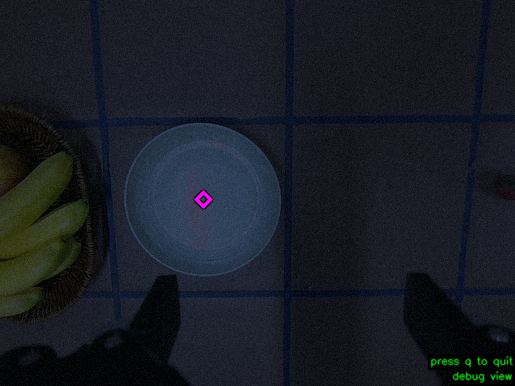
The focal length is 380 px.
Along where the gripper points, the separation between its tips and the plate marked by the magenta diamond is 333 mm.
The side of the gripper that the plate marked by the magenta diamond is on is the left.
